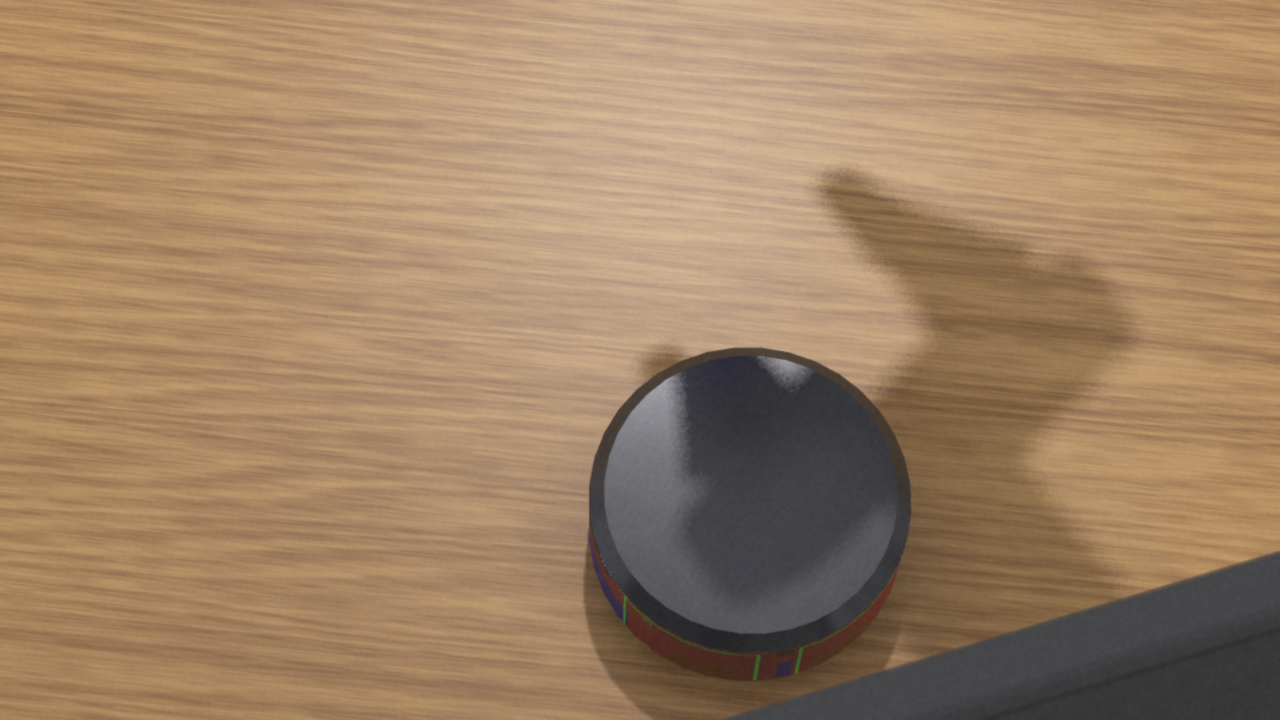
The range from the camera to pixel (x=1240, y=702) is 18.2 inches.
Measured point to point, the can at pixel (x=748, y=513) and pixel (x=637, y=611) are 1.5 inches apart.
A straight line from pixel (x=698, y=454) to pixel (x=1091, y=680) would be 17.0 inches long.
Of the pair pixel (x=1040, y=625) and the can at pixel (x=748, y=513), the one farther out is the can at pixel (x=748, y=513).
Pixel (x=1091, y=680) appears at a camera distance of 16.6 inches.
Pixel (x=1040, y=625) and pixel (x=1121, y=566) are 18.4 inches apart.
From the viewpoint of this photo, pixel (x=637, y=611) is 33.1 inches away.
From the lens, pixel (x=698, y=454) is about 33.5 inches away.
